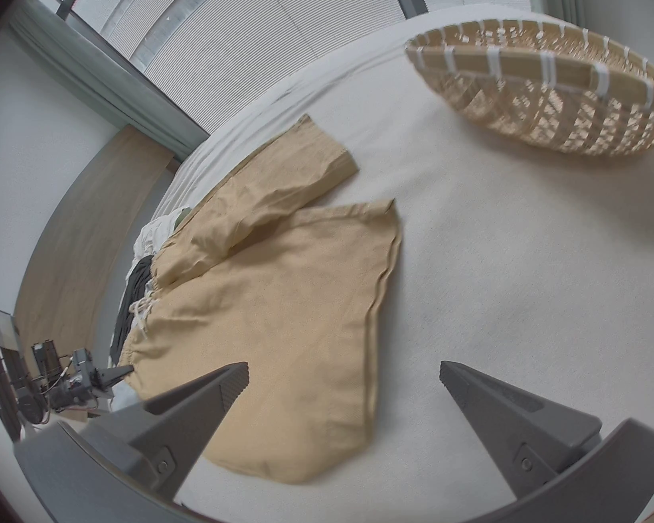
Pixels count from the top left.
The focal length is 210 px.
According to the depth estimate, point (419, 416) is 3.7 inches from the camera.
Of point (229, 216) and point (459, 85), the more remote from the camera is point (229, 216).
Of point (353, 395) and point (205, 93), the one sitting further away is point (205, 93).
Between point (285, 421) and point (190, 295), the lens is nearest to point (285, 421).
